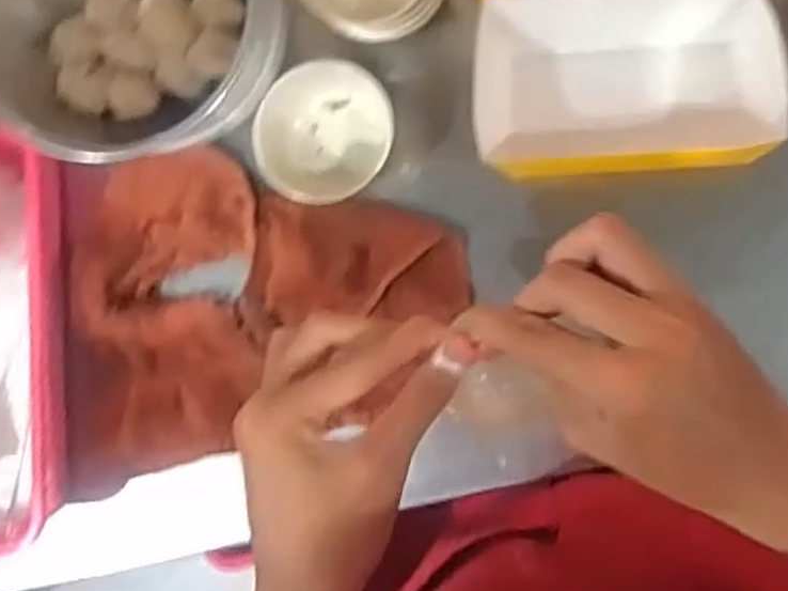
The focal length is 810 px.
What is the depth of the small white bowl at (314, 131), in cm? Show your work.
Endpoints: (322, 58), (322, 205)
True size ≈ 10.2 cm
Apparent size = 205 - 58 = 147 px
Distance = focal length × true size / apparent size = 810 × 10.2 / 147 = 56.2 cm
